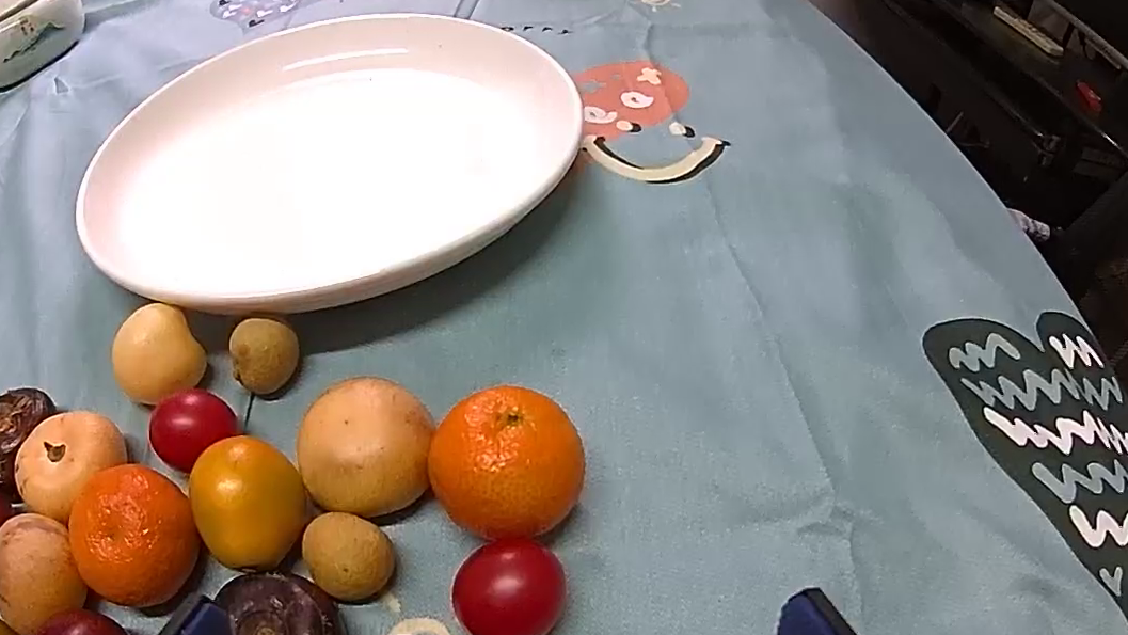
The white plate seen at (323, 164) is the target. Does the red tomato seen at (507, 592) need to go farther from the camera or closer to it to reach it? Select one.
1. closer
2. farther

2

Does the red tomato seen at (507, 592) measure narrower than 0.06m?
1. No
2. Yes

2

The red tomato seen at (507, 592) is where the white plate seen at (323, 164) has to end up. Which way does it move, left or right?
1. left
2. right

2

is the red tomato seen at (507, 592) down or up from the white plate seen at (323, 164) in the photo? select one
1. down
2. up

1

